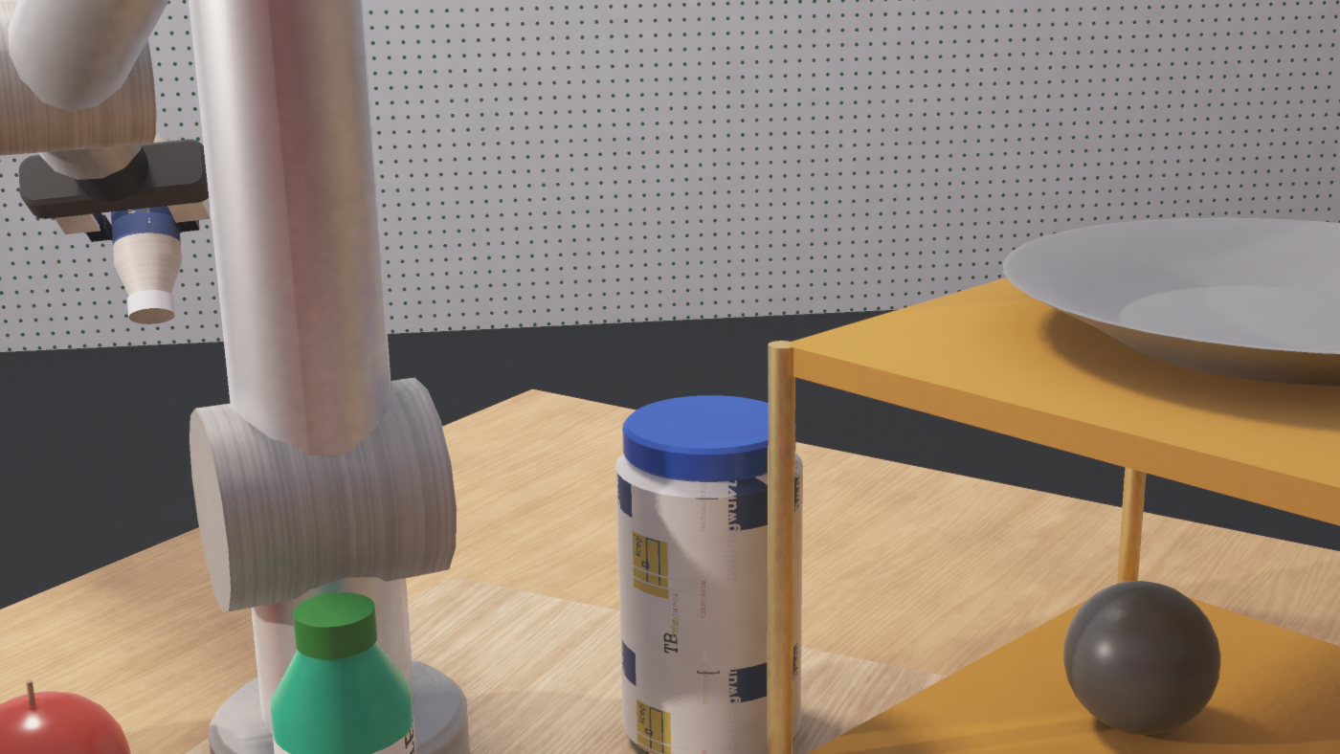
I need to know which is nearer the camera, the jar at (699, 576) or pixel (822, 289). Reply in plain English.
Answer:
The jar at (699, 576) is closer to the camera.
Say the depth of the bottle at (341, 684). Reply in plain English.
Answer:
59.9 centimetres or so.
Okay, pixel (1030, 109) versus the ball at (1142, 657): which one's closer to the camera? Reply in plain English.
Answer:
The nearer one is the ball at (1142, 657).
Which lies at the greater depth: pixel (897, 144) or pixel (391, 544)? Reply in plain English.
Answer:
It's pixel (897, 144).
How far back from the lens is pixel (742, 8)? Reply in plain English.
Answer:
Estimated at 394.0 centimetres.
